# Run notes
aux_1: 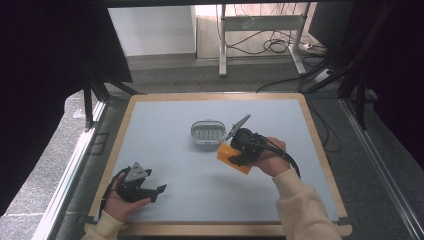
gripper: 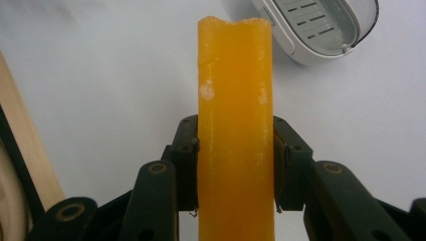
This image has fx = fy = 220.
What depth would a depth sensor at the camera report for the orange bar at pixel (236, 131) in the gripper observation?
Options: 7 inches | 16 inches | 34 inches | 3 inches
3 inches
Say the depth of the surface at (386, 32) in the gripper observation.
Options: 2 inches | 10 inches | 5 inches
10 inches
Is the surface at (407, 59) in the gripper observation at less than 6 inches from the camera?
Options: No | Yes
No
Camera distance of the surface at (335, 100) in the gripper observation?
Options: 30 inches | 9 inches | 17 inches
9 inches
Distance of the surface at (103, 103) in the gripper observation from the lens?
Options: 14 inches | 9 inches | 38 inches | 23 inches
9 inches
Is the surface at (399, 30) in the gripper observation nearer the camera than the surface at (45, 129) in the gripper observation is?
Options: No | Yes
No
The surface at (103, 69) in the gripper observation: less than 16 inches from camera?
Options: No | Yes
Yes
